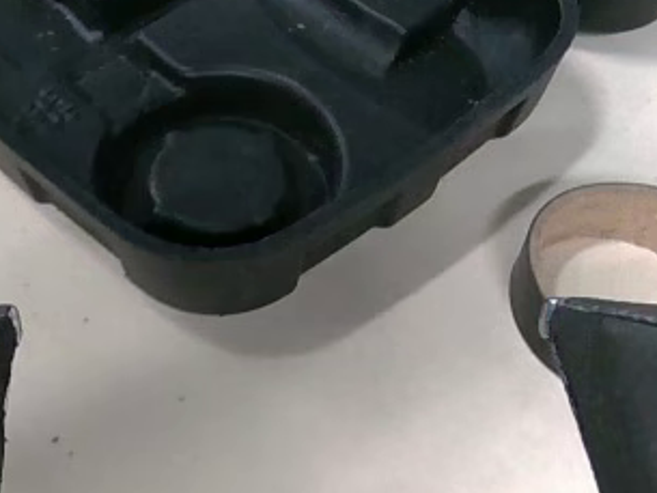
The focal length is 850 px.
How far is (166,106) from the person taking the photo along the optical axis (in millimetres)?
219

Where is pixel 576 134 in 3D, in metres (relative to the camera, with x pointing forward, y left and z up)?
(0.248, -0.067, 0.030)

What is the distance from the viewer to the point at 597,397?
0.10 metres

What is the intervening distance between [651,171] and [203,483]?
14.6 centimetres

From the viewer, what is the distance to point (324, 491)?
0.596 ft

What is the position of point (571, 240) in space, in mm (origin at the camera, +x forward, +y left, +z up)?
(223, -60, 1)

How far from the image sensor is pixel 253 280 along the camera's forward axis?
0.626ft

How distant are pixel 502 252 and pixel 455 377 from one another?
3.9 centimetres

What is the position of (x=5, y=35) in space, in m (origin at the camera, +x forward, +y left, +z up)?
(0.239, 0.091, 0.060)

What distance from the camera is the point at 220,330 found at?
0.665ft

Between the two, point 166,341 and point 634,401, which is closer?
point 634,401

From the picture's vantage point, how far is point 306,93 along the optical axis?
0.716 ft

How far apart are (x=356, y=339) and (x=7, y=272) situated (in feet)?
0.29

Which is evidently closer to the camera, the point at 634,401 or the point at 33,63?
the point at 634,401

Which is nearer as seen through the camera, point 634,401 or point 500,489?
point 634,401

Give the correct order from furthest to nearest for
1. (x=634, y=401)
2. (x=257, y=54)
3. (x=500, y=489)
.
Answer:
(x=257, y=54) > (x=500, y=489) > (x=634, y=401)

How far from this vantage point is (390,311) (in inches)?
8.26

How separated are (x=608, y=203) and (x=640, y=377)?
0.14 m

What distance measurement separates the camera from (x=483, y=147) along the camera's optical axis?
24.3cm

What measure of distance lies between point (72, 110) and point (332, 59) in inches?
2.68

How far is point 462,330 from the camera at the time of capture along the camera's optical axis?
209 millimetres

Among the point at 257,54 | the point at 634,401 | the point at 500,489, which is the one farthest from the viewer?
the point at 257,54
